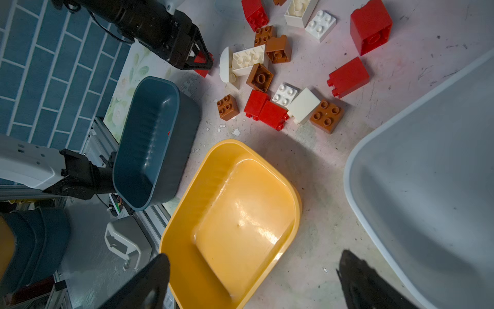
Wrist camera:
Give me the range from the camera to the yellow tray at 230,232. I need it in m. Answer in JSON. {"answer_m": 0.304}
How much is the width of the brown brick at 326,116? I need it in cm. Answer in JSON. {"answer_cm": 3.4}
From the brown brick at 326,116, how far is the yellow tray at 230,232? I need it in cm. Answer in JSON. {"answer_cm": 23.1}
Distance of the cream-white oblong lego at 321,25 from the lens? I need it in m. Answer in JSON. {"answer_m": 0.258}
